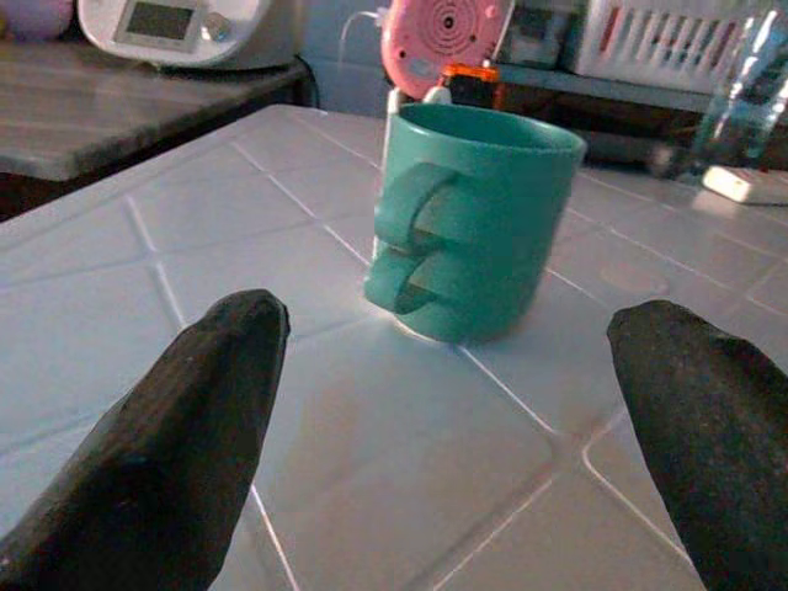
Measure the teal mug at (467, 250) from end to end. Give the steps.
Real span ~ 11.2 cm
Edge pixels: (453, 341), (491, 111)
Span in pixels = sqrt((491 - 453)**2 + (341 - 111)**2) = 233 px
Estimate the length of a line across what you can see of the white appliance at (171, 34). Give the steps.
Real span ~ 30.7 cm
Edge pixels: (86, 34), (299, 34)
Span in pixels = 299 - 86 = 213 px
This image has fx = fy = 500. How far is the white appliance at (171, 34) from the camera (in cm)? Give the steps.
Distance = focal length * real span / span in pixels = 500 * 30.7 / 213 = 72.1 cm
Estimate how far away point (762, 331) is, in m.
0.274
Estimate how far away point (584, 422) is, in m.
0.189
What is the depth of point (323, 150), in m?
0.481
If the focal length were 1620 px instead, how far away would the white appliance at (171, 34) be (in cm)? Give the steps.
Distance = focal length * real span / span in pixels = 1620 * 30.7 / 213 = 233.5 cm
